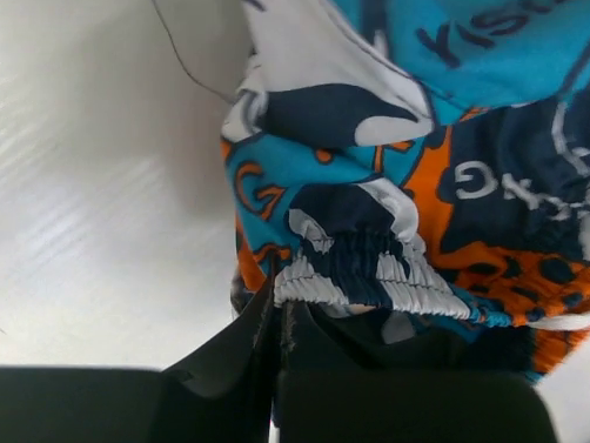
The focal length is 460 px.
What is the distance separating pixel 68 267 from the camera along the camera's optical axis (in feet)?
0.572

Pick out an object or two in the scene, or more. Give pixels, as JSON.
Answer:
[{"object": "gathered elastic waistband", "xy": [359, 273]}]

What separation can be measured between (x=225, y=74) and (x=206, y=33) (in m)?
0.015

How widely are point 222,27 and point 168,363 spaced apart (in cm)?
15.8

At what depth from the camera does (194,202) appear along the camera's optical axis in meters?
0.183

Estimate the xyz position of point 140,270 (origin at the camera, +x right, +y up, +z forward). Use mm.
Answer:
(-63, -20, 189)

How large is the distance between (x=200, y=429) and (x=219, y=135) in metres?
0.138

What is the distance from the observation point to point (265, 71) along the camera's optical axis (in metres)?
0.130

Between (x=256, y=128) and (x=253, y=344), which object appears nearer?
(x=253, y=344)

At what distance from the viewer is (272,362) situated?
0.282 ft

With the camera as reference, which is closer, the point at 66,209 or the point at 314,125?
the point at 314,125

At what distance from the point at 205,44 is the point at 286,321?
0.097m

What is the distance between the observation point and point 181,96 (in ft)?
0.520

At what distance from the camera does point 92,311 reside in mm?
190

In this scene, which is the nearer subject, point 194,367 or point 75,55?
point 194,367

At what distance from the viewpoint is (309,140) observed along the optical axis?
0.134m

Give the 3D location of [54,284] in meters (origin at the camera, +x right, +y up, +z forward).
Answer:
(-0.092, -0.024, 0.176)

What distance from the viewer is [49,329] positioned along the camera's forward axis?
7.30 inches
